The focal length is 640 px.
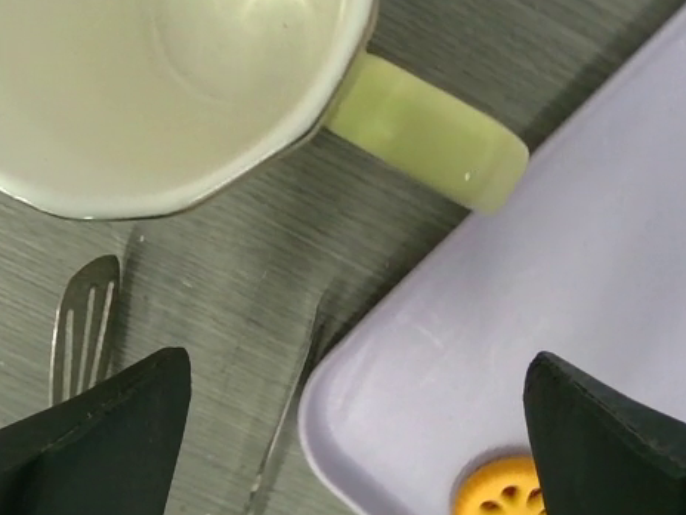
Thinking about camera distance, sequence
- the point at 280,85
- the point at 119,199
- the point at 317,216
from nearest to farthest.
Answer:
1. the point at 119,199
2. the point at 280,85
3. the point at 317,216

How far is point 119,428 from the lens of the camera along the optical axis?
10.8 centimetres

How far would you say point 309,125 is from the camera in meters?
0.097

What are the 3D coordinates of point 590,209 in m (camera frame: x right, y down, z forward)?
(0.081, -0.016, 0.206)

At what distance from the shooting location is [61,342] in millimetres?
226

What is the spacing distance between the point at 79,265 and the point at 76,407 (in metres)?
0.125

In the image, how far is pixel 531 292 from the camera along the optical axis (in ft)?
0.698

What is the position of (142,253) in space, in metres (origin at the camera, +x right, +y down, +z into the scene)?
(-0.067, -0.001, 0.219)

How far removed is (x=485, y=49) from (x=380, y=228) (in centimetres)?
6.5

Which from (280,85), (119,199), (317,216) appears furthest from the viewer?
(317,216)

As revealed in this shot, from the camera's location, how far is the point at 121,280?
0.725ft

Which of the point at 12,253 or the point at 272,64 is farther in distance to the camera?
the point at 12,253

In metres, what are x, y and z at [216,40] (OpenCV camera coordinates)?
(-0.038, -0.066, 0.199)

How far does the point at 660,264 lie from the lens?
20.9cm

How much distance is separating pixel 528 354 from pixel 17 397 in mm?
183

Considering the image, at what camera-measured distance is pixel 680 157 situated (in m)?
0.201

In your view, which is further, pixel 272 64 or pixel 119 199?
pixel 272 64

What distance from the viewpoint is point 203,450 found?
234mm

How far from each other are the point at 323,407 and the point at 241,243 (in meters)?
0.064

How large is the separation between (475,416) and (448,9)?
0.136 metres

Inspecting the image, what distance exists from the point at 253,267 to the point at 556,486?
0.128 m

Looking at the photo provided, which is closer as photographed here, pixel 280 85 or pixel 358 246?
pixel 280 85

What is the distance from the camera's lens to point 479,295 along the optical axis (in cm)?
21.3
